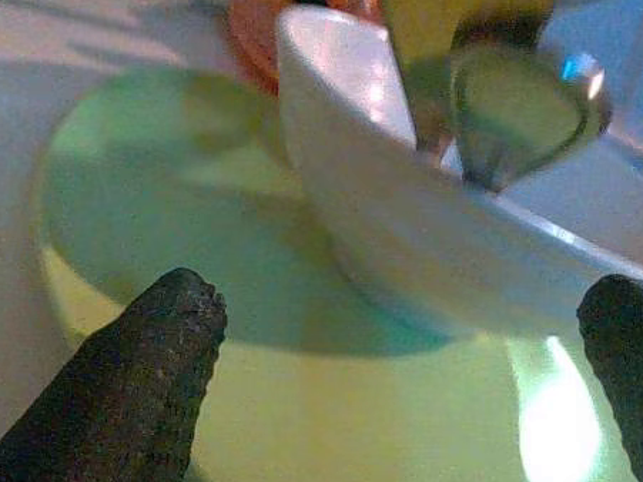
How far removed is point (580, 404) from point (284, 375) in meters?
0.11

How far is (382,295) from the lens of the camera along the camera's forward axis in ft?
0.56

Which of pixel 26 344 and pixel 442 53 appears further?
pixel 26 344

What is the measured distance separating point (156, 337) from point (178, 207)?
104mm

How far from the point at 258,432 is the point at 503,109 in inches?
3.22

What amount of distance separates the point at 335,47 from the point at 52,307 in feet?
0.40

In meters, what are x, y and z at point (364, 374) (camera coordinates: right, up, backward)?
(0.012, -0.036, -0.155)

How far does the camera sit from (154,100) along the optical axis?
0.713 ft

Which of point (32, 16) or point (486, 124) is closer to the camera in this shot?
point (486, 124)

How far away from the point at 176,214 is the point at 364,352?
69 mm

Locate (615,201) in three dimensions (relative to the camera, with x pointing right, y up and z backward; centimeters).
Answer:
(11.4, 1.5, -21.8)

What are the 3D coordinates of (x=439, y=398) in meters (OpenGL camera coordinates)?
(0.033, -0.045, -0.159)

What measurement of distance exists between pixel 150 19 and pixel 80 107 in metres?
0.17

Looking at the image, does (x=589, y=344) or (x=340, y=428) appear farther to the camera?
(x=340, y=428)

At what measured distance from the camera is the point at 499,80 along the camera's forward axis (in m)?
0.10

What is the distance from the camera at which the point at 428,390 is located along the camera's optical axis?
6.33 inches

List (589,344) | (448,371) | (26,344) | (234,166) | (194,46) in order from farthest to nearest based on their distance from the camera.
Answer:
(194,46)
(234,166)
(448,371)
(26,344)
(589,344)

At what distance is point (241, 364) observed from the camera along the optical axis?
0.450ft

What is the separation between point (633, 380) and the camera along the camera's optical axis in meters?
0.08

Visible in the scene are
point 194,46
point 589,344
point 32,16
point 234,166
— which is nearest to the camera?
point 589,344

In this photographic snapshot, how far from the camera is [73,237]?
5.66 inches

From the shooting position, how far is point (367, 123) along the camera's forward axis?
12.3 centimetres

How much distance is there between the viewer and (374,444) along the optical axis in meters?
0.14
